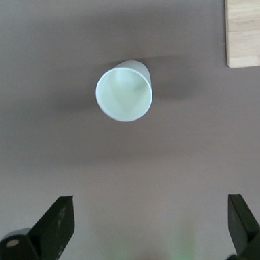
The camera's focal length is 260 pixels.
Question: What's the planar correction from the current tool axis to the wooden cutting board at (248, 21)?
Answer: Right by 12.8 cm and up by 15.2 cm.

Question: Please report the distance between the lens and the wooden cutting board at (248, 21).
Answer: 37.4 cm.

